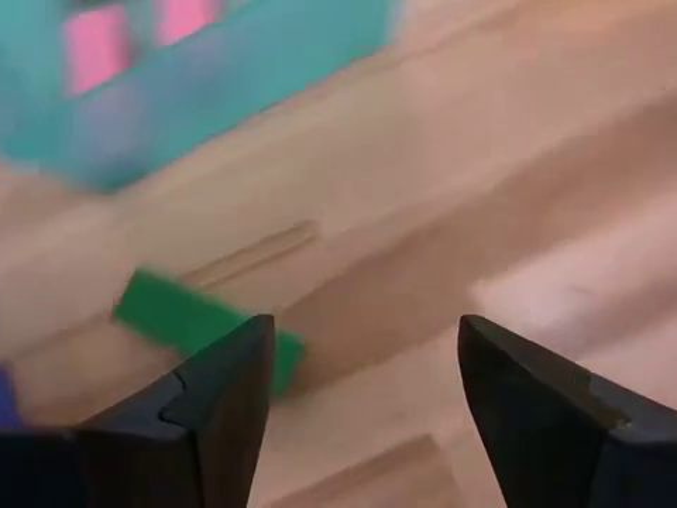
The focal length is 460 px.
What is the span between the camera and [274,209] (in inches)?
8.34

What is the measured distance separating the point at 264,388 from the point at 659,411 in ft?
0.220

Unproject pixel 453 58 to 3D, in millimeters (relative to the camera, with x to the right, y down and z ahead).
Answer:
(55, -94, 222)

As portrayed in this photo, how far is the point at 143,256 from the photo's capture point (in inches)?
8.32

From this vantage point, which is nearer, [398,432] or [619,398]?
[619,398]

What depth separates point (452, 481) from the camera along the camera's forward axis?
18.3 cm

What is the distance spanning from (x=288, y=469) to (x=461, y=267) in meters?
0.113

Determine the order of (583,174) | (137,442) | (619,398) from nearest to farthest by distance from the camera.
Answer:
1. (137,442)
2. (619,398)
3. (583,174)

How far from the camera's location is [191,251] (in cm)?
21.0

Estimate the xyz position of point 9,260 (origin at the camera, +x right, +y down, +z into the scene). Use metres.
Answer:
(-0.158, 0.003, 0.215)

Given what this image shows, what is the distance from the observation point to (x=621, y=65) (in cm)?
21.5

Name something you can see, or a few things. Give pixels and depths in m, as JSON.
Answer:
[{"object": "green block", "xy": [193, 323], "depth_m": 0.196}]

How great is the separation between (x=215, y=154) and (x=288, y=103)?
0.142 feet

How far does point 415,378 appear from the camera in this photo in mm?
192

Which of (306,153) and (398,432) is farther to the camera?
(306,153)

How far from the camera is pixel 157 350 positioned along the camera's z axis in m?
0.201

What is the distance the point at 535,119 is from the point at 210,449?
205 mm

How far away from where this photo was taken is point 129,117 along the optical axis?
17.9 centimetres
